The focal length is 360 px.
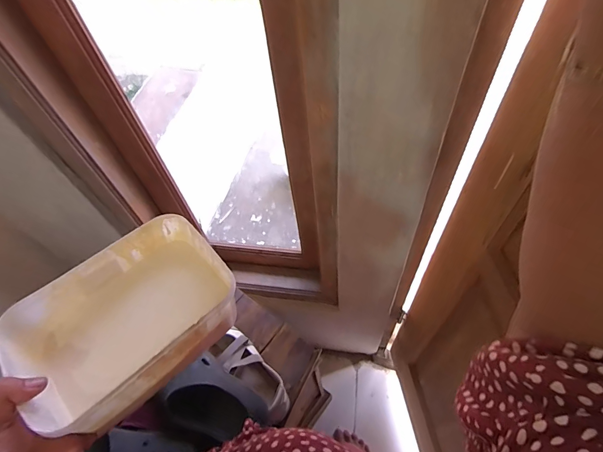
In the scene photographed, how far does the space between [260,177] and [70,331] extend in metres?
1.319

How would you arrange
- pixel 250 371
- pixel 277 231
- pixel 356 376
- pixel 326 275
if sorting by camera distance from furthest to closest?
1. pixel 277 231
2. pixel 356 376
3. pixel 326 275
4. pixel 250 371

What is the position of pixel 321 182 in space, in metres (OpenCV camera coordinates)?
(0.031, -0.068, 0.563)

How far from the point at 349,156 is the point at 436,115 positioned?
4.63 inches

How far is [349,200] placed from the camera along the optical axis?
566 millimetres

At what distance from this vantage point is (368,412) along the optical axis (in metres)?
1.164

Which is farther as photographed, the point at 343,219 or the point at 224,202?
the point at 224,202

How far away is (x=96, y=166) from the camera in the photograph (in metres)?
0.639

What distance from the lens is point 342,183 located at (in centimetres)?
53.0

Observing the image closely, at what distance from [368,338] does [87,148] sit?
884 mm

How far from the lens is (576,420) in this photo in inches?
7.02

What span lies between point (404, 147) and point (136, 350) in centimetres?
38.1

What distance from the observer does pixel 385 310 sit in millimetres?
908

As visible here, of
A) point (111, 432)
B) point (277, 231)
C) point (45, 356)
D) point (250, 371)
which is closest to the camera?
point (45, 356)

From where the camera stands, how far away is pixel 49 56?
0.511m

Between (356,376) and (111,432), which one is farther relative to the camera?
(356,376)

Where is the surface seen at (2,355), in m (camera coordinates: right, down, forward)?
(-0.256, 0.111, 0.309)

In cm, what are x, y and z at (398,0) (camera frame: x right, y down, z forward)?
(8.4, -19.5, 31.2)

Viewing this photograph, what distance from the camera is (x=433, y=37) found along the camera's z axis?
0.336m

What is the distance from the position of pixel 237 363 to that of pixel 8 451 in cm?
40.1

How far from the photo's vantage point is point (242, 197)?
154.4cm

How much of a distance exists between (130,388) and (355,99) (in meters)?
0.359

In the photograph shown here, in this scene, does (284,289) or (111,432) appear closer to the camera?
(111,432)
